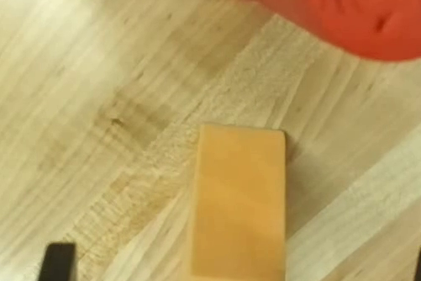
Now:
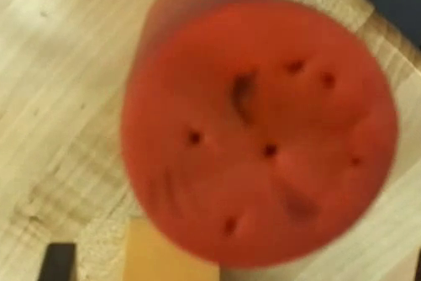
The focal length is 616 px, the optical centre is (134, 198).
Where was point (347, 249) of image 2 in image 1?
[400, 161]
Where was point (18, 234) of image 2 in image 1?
[101, 135]
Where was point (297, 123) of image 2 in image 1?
out of view
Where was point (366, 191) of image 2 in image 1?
out of view
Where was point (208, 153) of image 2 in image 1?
out of view
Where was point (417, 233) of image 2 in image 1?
out of view
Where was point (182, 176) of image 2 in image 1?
out of view
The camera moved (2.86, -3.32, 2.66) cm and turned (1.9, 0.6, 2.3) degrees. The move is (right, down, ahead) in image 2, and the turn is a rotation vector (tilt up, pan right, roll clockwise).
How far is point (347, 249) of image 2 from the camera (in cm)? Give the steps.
In image 1: (400, 161)
Lens distortion: small
With the camera's turn undone = (400, 161) rotated by (-1.9, -0.6, -2.3) degrees = (391, 171)
Parallax in y = 171 - 249 = -78 px
Pixels from centre = 171 - 198 = -27 px
Depth = (focal length * move down - pixels from centre * move ahead) / parallax = (616 * (-3.32) - (-27) * 2.66) / (-78) = (-2045.12 - (-71.82)) / (-78) = -1973.3 / (-78) = 25.3 cm
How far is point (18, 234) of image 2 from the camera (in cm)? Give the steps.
In image 1: (101, 135)
Lens distortion: small
With the camera's turn undone = (101, 135) rotated by (-1.9, -0.6, -2.3) degrees = (93, 157)
Parallax in y = 157 - 234 = -77 px
Pixels from centre = 157 - 198 = -41 px
Depth = (focal length * move down - pixels from centre * move ahead) / parallax = (616 * (-3.32) - (-41) * 2.66) / (-77) = (-2045.12 - (-109.06)) / (-77) = -1936.06 / (-77) = 25.1 cm
